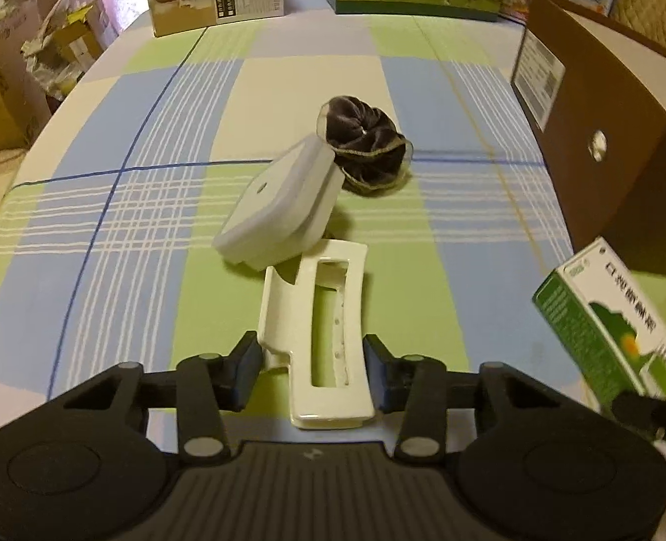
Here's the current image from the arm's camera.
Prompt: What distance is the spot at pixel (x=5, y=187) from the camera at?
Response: 61.4 centimeters

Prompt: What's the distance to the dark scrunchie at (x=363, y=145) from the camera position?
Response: 21.7 centimeters

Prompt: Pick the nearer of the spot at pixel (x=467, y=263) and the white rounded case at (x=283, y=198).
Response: The white rounded case at (x=283, y=198)

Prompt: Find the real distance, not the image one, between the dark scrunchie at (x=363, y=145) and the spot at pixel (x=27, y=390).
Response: 25.0 centimeters

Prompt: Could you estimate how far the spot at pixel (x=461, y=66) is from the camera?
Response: 35.3 centimeters

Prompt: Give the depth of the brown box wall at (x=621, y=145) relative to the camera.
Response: 15.9 centimeters

